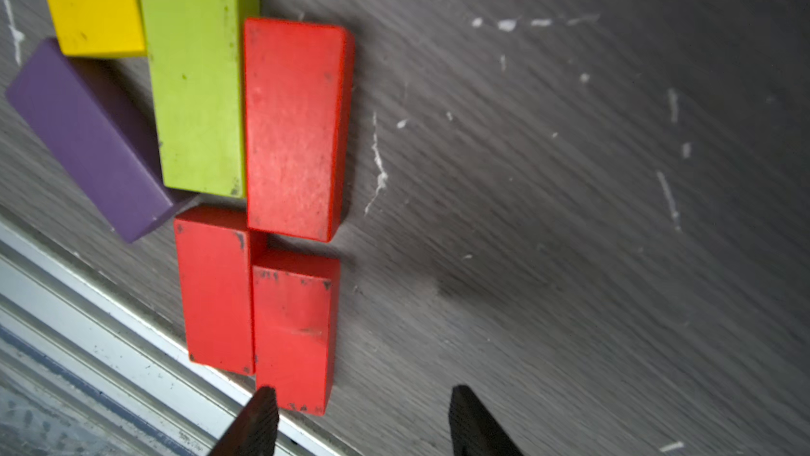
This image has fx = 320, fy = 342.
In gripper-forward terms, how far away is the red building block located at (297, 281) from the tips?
About 2.7 cm

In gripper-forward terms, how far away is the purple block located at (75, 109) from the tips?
About 4.3 cm

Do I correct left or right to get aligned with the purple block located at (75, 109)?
Left

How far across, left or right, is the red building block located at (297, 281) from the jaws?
Left 2.6 cm

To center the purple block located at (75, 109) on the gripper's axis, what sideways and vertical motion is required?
Left 9.4 cm / up 7.1 cm

